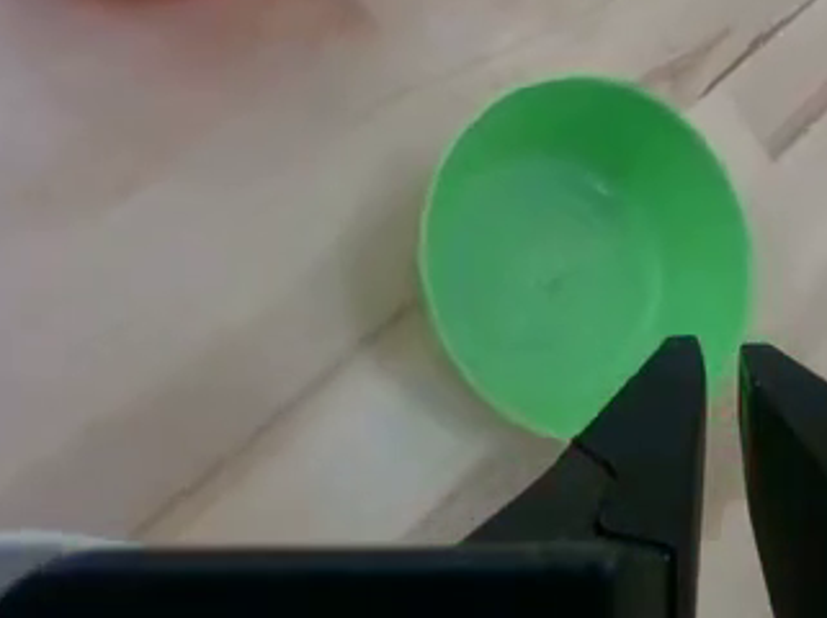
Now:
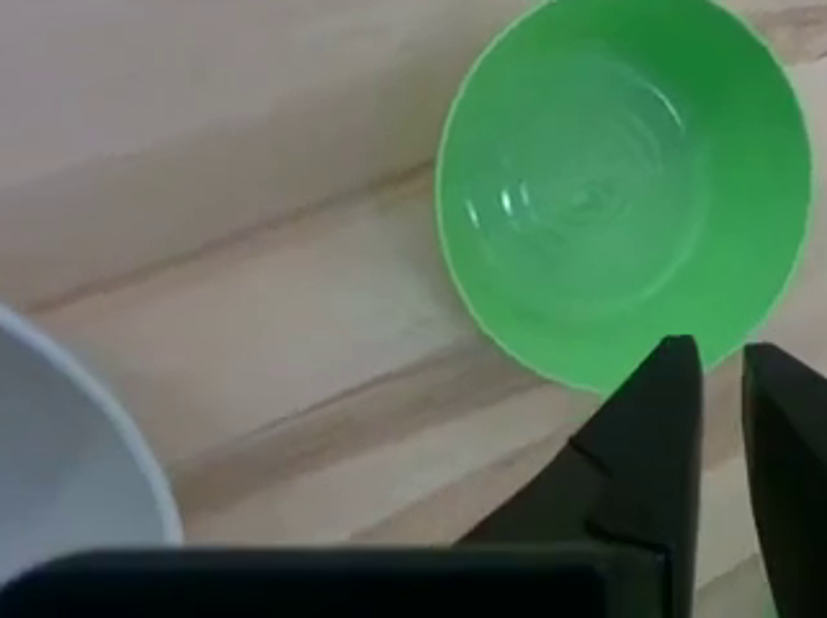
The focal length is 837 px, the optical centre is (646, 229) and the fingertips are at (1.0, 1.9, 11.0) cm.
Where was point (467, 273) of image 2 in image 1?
[485, 382]
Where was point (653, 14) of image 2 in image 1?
[556, 109]
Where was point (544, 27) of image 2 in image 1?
[469, 153]
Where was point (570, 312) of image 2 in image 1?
[582, 385]
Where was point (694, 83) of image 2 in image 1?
[608, 154]
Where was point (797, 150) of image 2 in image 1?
[714, 179]
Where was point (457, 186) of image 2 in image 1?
[445, 314]
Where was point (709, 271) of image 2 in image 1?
[683, 304]
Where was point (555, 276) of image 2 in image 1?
[557, 360]
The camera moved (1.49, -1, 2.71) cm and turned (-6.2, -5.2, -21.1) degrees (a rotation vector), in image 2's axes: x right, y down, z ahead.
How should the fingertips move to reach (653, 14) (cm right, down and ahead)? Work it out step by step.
Same point in image 1: (556, 109)
Lens distortion: small
Corrected for the turn = (556, 109) rotated by (6.2, 5.2, 21.1) degrees = (696, 6)
Shift in x = 696 − 653 = 43 px
Pixels from centre = 696 − 646 = 50 px
Depth = (focal length × move right − pixels from centre × move ahead) ÷ shift = (837 × 1.49 − 50 × 2.71) ÷ 43 = (1247.13 − 135.5) ÷ 43 = 1111.63 ÷ 43 = 25.9 cm
Right of the camera = (x − centre x) × depth ÷ focal length = (653 − 646) × 25.9 ÷ 837 = 0.2 cm
Down from the camera = (y − centre y) × depth ÷ focal length = (14 − 229) × 25.9 ÷ 837 = -6.7 cm
From the fingertips = (right, down, depth) − fingertips = (0.2, -6.7, 25.9) − (1.0, 1.9, 11.0) = (-0.8, -8.6, 14.9) cm
Between the fingers? no
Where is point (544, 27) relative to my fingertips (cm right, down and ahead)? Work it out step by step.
Same point in image 1: (469, 153)
Lens distortion: small
Corrected for the turn = (469, 153) rotated by (6.2, 5.2, 21.1) degrees = (599, 18)
Shift in x = 599 − 544 = 55 px
Pixels from centre = 599 − 646 = -47 px
Depth = (focal length × move right − pixels from centre × move ahead) ÷ shift = (837 × 1.49 − (-47) × 2.71) ÷ 55 = (1247.13 − (-127.37)) ÷ 55 = 1374.5 ÷ 55 = 25.0 cm
Right of the camera = (x − centre x) × depth ÷ focal length = (544 − 646) × 25.0 ÷ 837 = -3.0 cm
Down from the camera = (y − centre y) × depth ÷ focal length = (27 − 229) × 25.0 ÷ 837 = -6.0 cm
From the fingertips = (right, down, depth) − fingertips = (-3.0, -6.0, 25.0) − (1.0, 1.9, 11.0) = (-4.0, -7.9, 14.0) cm
Between the fingers? no
